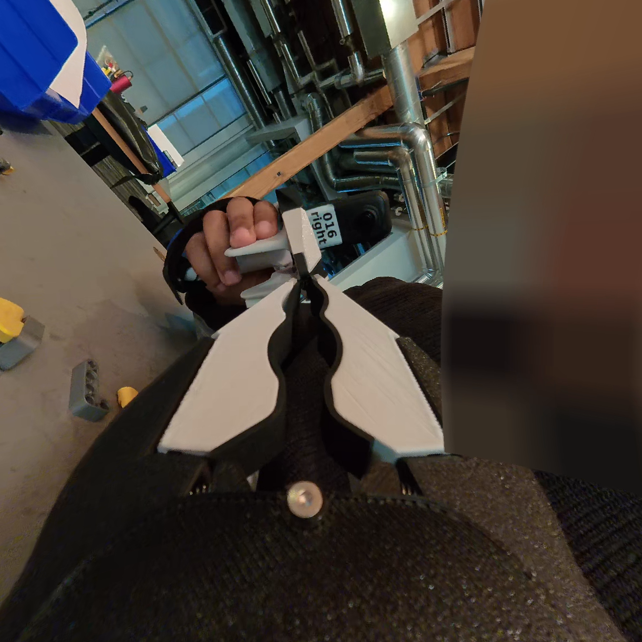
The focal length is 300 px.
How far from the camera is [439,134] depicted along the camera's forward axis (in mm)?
3053

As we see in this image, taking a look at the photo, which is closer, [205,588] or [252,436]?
[205,588]

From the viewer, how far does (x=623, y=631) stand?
14.5cm

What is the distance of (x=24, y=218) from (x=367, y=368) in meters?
0.26

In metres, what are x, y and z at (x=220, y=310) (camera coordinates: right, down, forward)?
(-0.101, -0.011, 0.292)

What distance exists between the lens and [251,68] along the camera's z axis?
4375 mm

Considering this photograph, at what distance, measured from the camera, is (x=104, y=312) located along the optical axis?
209mm

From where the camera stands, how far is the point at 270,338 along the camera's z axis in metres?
0.09

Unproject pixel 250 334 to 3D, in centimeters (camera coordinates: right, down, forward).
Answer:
(-2.3, 0.4, 9.6)

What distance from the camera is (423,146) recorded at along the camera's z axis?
236.6 centimetres

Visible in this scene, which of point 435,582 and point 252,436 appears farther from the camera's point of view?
point 252,436

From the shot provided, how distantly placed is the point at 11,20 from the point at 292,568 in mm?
389

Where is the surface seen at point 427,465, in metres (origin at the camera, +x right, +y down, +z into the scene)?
(0.022, 0.030, 0.063)

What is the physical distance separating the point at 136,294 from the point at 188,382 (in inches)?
9.87

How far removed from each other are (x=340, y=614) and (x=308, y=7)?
15.229ft

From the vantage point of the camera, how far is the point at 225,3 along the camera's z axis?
365.8 cm

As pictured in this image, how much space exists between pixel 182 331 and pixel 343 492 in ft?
0.76

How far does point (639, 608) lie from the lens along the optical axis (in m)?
0.15

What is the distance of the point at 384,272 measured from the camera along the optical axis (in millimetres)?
3267

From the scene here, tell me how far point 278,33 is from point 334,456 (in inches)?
187.12
